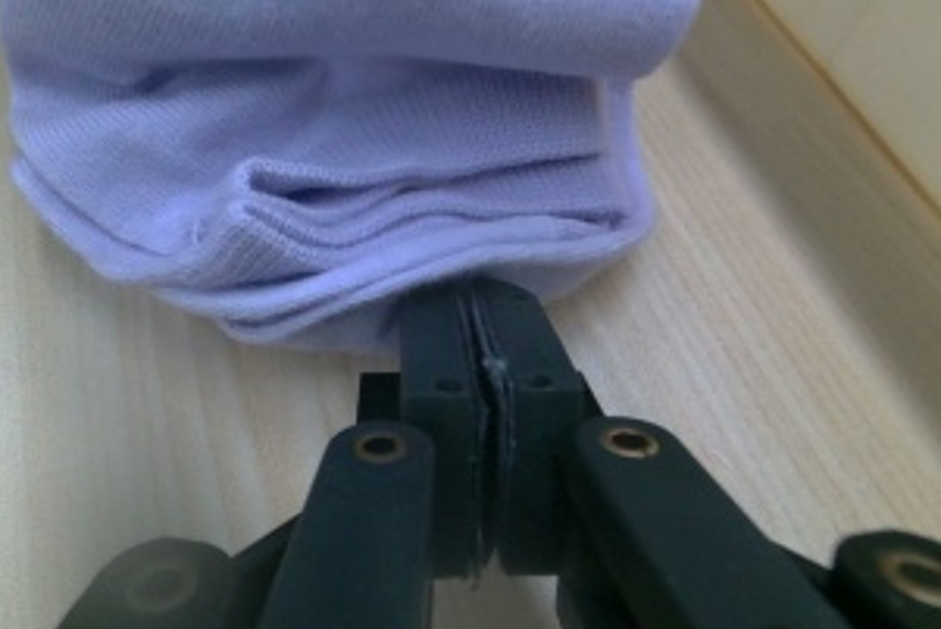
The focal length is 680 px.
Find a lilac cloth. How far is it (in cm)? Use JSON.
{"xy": [342, 136], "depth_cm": 9.3}
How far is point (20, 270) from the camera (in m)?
0.126
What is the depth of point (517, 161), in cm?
9.4
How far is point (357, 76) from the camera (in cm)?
9.2
